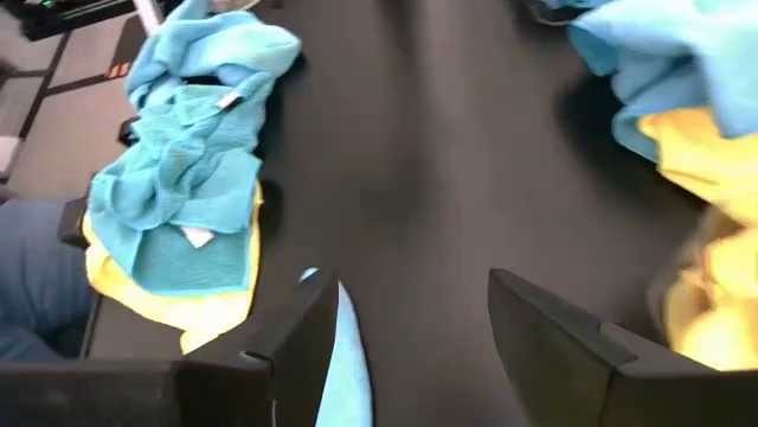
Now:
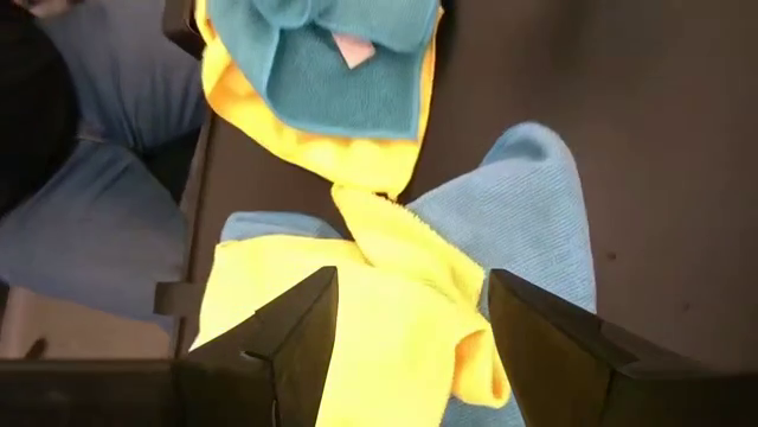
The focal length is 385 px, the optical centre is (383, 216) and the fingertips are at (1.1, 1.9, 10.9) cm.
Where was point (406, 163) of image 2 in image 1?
[242, 308]
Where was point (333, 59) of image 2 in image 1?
[184, 244]
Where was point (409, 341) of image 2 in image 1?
out of view
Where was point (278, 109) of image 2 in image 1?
[144, 284]
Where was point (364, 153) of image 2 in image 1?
[210, 306]
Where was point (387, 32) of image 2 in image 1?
[218, 223]
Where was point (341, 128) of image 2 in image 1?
[192, 290]
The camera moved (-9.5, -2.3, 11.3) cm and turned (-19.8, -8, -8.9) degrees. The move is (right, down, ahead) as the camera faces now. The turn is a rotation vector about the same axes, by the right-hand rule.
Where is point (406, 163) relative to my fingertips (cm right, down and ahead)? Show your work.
In image 1: (242, 308)
Lens distortion: small
Without the rotation = (242, 308) rotated by (19.8, 8, 8.9) degrees = (300, 155)
Parallax in x = 300 - 406 = -106 px
Pixels from centre = 300 - 383 = -83 px
Depth = (focal length × move right - pixels from centre × move ahead) / parallax = (385 × (-9.5) - (-83) × 11.3) / (-106) = (-3657.5 - (-937.9)) / (-106) = -2719.6 / (-106) = 25.7 cm
Right of the camera = (x - centre x) × depth / focal length = (406 - 383) × 25.7 / 385 = 1.5 cm
Down from the camera = (y - centre y) × depth / focal length = (163 - 216) × 25.7 / 385 = -3.5 cm
From the fingertips = (right, down, depth) - fingertips = (1.5, -3.5, 25.7) - (1.1, 1.9, 10.9) = (0.4, -5.4, 14.8) cm
Between the fingers? no
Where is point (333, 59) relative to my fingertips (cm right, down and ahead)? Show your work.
In image 1: (184, 244)
Lens distortion: small
Without the rotation = (184, 244) rotated by (19.8, 8, 8.9) degrees = (249, 84)
Parallax in x = 249 - 333 = -84 px
Pixels from centre = 249 - 383 = -134 px
Depth = (focal length × move right - pixels from centre × move ahead) / parallax = (385 × (-9.5) - (-134) × 11.3) / (-84) = (-3657.5 - (-1514.2)) / (-84) = -2143.3 / (-84) = 25.5 cm
Right of the camera = (x - centre x) × depth / focal length = (333 - 383) × 25.5 / 385 = -3.3 cm
Down from the camera = (y - centre y) × depth / focal length = (59 - 216) × 25.5 / 385 = -10.4 cm
From the fingertips = (right, down, depth) - fingertips = (-3.3, -10.4, 25.5) - (1.1, 1.9, 10.9) = (-4.4, -12.3, 14.6) cm
Between the fingers? no
